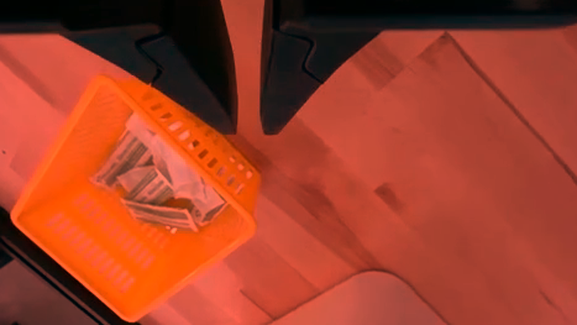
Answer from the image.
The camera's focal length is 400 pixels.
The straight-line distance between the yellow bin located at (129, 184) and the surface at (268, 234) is 4.2in.
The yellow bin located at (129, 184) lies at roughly 11.3in from the camera.
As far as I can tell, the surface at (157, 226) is 12.3in from the camera.
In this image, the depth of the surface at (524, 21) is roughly 1.4in.
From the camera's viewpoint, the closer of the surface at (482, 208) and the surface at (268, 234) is the surface at (482, 208).
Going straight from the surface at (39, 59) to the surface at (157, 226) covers 5.6in.
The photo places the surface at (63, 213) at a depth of 11.4in.
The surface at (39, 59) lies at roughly 10.7in from the camera.
